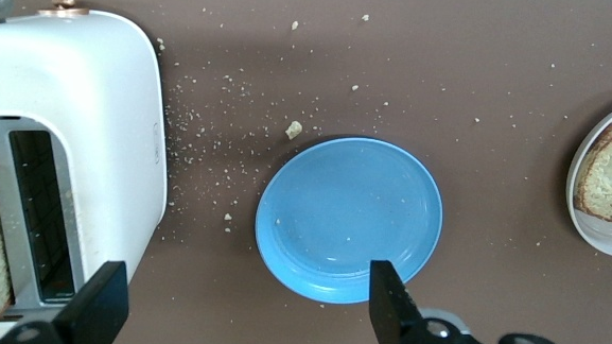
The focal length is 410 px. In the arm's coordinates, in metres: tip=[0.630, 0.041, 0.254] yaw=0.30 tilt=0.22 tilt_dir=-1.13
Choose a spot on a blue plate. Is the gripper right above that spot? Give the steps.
Blue plate: at (353, 202)
Where the gripper would land: (256, 96)
Offset right in the picture ≈ 0.100 m
Offset up in the picture ≈ -0.119 m
Picture right, in the arm's axes = (cos(yaw), sin(yaw)) = (cos(0.30), sin(0.30)) = (0.955, 0.296)
Picture up, in the arm's axes = (-sin(yaw), cos(yaw)) = (-0.296, 0.955)
Move = offset right × picture right + offset up × picture up = 0.100 × (0.955, 0.296) + (-0.119) × (-0.296, 0.955) = (0.131, -0.084) m
New position = tip + move = (0.630, 0.041) + (0.131, -0.084) = (0.761, -0.043) m
Length of the move = √(0.131² + (-0.084)²) = 0.156 m
Lined up (within 0.02 m)? 0.156 ≥ 0.02, so no
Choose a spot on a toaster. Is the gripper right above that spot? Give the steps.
Toaster: at (54, 88)
Where the gripper would land: (256, 96)
Offset right in the picture ≈ -0.115 m
Offset up in the picture ≈ 0.053 m
Picture right, in the arm's axes = (cos(yaw), sin(yaw)) = (cos(0.30), sin(0.30)) = (0.955, 0.296)
Picture up, in the arm's axes = (-sin(yaw), cos(yaw)) = (-0.296, 0.955)
Move = offset right × picture right + offset up × picture up = -0.115 × (0.955, 0.296) + 0.053 × (-0.296, 0.955) = (-0.126, 0.017) m
New position = tip + move = (0.630, 0.041) + (-0.126, 0.017) = (0.504, 0.058) m
Length of the move = √((-0.126)² + 0.017²) = 0.127 m
Lined up (within 0.02 m)? 0.127 ≥ 0.02, so no
